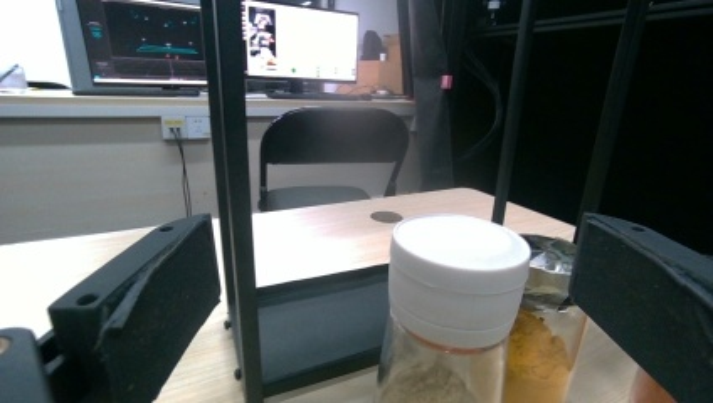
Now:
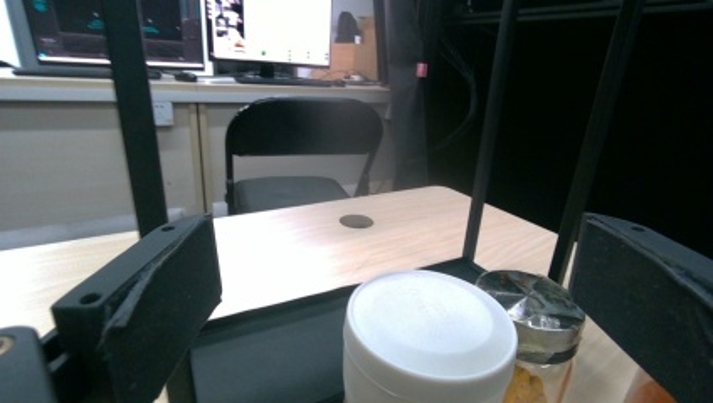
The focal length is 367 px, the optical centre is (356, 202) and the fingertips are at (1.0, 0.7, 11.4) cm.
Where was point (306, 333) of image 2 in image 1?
[346, 301]
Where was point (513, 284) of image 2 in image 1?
[533, 243]
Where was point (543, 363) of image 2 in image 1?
[560, 306]
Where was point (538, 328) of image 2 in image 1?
[554, 272]
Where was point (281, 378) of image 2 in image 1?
[326, 335]
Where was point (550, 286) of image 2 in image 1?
[567, 245]
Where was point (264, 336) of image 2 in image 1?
[309, 302]
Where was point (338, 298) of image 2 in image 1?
[372, 275]
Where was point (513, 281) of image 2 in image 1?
[533, 241]
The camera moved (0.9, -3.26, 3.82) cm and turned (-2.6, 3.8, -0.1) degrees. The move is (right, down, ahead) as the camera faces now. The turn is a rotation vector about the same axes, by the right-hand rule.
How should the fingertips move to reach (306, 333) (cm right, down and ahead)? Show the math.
Same point in image 1: (346, 301)
Lens distortion: small
Without the rotation = (346, 301) rotated by (2.6, -3.8, 0.1) degrees = (322, 284)
Shift in y = 284 - 333 = -49 px
Pixels from centre = 284 - 202 = 82 px
Depth = (focal length * move down - pixels from centre * move ahead) / shift = (367 * (-3.26) - 82 * 3.82) / (-49) = (-1196.42 - 313.24) / (-49) = -1509.66 / (-49) = 30.8 cm
Right of the camera = (x - centre x) * depth / focal length = (306 - 356) * 30.8 / 367 = -4.2 cm
Down from the camera = (y - centre y) * depth / focal length = (333 - 202) * 30.8 / 367 = 11.0 cm
From the fingertips = (right, down, depth) - fingertips = (-4.2, 11.0, 30.8) - (1.0, 0.7, 11.4) = (-5.2, 10.3, 19.4) cm
Between the fingers? no
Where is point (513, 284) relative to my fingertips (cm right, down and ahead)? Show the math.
Same point in image 1: (533, 243)
Lens distortion: small
Without the rotation = (533, 243) rotated by (2.6, -3.8, 0.1) degrees = (503, 226)
Shift in y = 226 - 284 = -58 px
Pixels from centre = 226 - 202 = 24 px
Depth = (focal length * move down - pixels from centre * move ahead) / shift = (367 * (-3.26) - 24 * 3.82) / (-58) = (-1196.42 - 91.68) / (-58) = -1288.1 / (-58) = 22.2 cm
Right of the camera = (x - centre x) * depth / focal length = (513 - 356) * 22.2 / 367 = 9.5 cm
Down from the camera = (y - centre y) * depth / focal length = (284 - 202) * 22.2 / 367 = 5.0 cm
From the fingertips = (right, down, depth) - fingertips = (9.5, 5.0, 22.2) - (1.0, 0.7, 11.4) = (8.5, 4.3, 10.8) cm
Between the fingers? no
